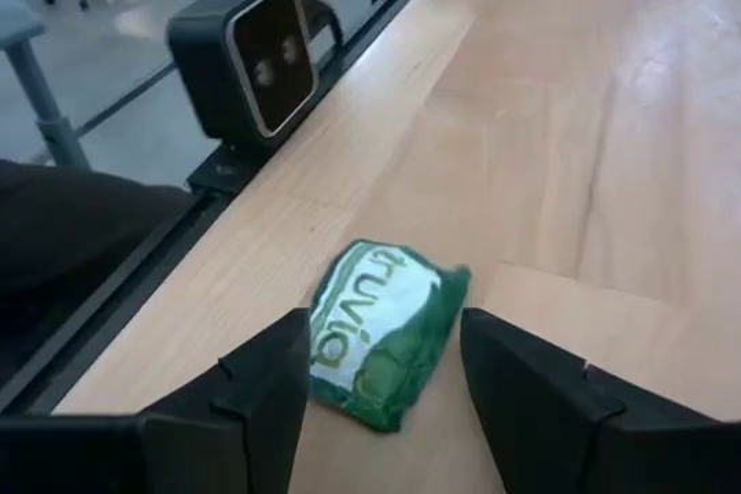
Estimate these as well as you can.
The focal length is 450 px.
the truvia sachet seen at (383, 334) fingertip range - 6 millimetres.
